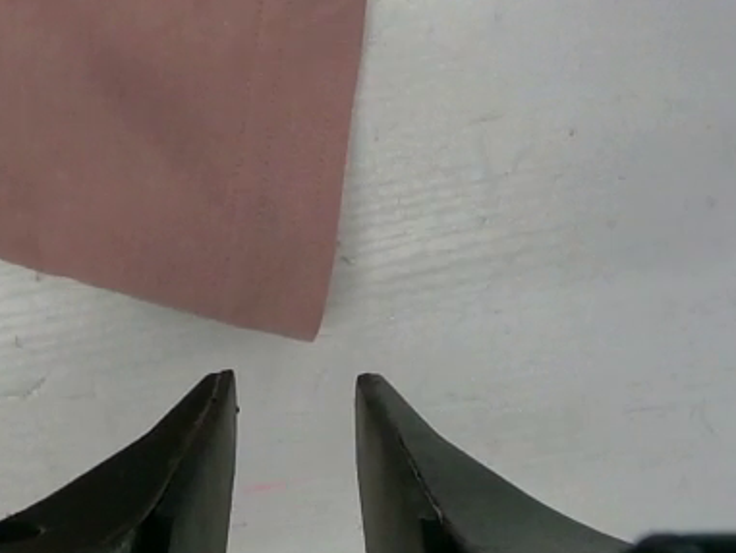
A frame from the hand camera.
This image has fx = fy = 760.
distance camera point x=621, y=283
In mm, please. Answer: 214 mm
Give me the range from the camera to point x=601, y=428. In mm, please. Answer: 228 mm
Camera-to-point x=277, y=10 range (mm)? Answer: 178 mm
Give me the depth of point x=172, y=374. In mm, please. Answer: 202 mm
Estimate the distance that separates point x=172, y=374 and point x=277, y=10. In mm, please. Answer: 97 mm
